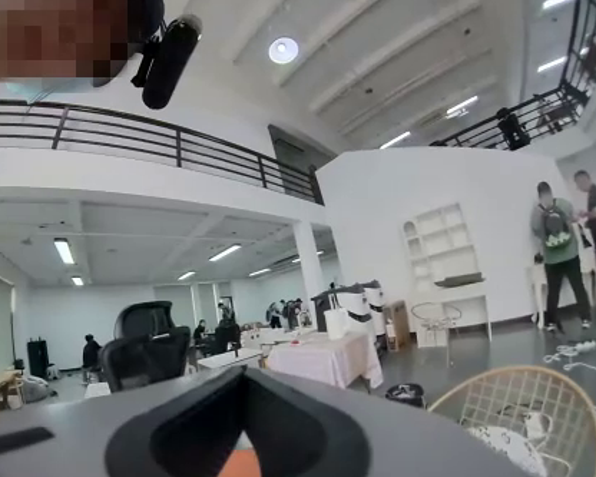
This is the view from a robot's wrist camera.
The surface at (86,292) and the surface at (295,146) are 21.8 feet apart.
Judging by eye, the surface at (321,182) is 15.0 feet from the camera.
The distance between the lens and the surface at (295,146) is 19.6 feet.
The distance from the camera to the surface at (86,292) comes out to 11.3 feet.
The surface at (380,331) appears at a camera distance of 9.2 feet.
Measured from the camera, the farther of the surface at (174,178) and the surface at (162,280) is the surface at (162,280).
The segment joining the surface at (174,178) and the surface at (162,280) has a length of 11.8 feet.
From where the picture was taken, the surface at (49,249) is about 7.2 feet away.
